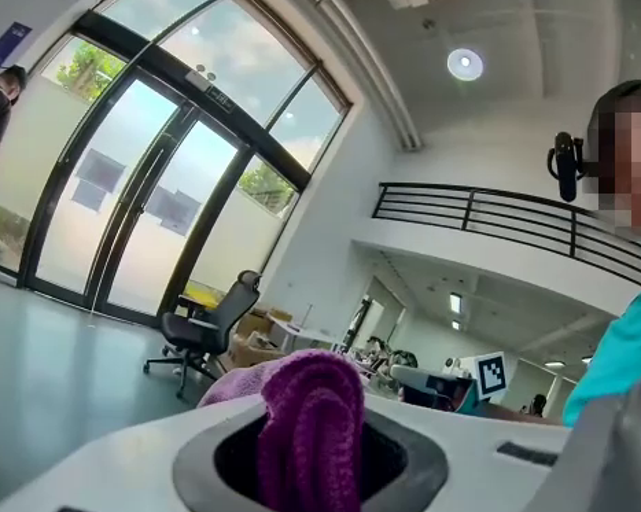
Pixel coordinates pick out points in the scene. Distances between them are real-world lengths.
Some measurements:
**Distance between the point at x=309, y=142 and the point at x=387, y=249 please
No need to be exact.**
About 2.1 meters.

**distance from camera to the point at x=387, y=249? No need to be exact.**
About 3.3 meters.

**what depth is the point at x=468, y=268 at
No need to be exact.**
About 2.5 meters.

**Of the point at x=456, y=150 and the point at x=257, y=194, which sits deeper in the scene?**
The point at x=456, y=150.

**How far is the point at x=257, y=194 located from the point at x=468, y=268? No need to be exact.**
About 3.0 meters.

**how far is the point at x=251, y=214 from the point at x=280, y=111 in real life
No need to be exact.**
About 1.6 meters.

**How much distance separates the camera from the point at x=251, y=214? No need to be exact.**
About 2.7 meters.

